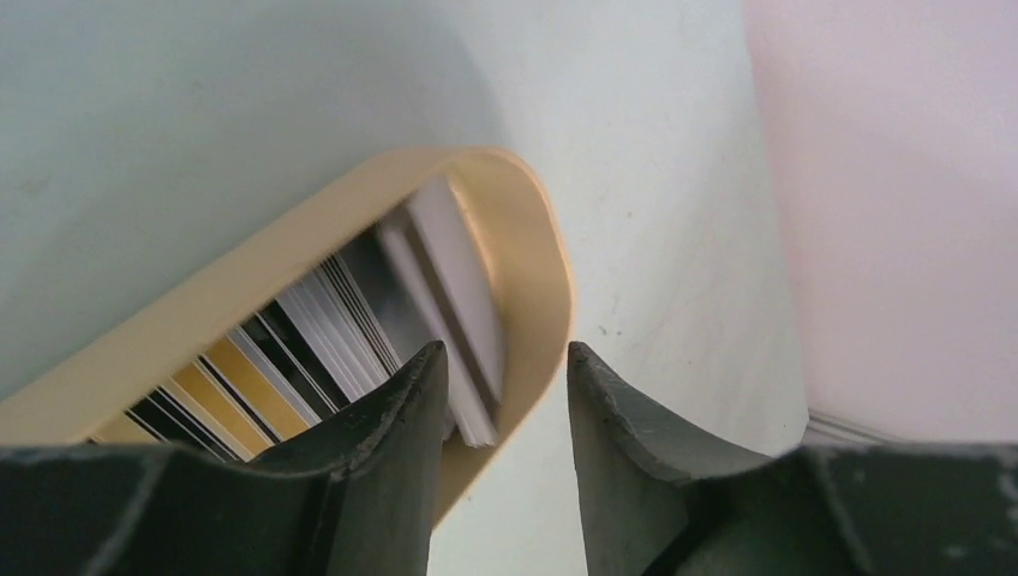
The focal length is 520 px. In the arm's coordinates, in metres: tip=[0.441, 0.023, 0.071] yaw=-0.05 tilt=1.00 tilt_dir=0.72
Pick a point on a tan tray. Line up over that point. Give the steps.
Tan tray: pixel (58, 408)
Going straight down, the gripper lands at: (430, 326)
Offset right in the image ≈ -0.094 m
Offset up in the image ≈ 0.005 m (measured parallel to the ground, though from here the point appears below the landing spot)
Image right, in the arm's axes = (cos(yaw), sin(yaw)) = (cos(-0.05), sin(-0.05)) = (0.999, -0.050)
Image up, in the arm's axes = (-sin(yaw), cos(yaw)) = (0.050, 0.999)
Move = offset right · image right + offset up · image up = -0.094 · (0.999, -0.050) + 0.005 · (0.050, 0.999) = (-0.094, 0.010) m
New position = tip + move = (0.441, 0.023) + (-0.094, 0.010) = (0.347, 0.033) m
Length of the move = √((-0.094)² + 0.010²) = 0.095 m
Lined up already (within 0.02 m)? 0.095 ≥ 0.02, so no
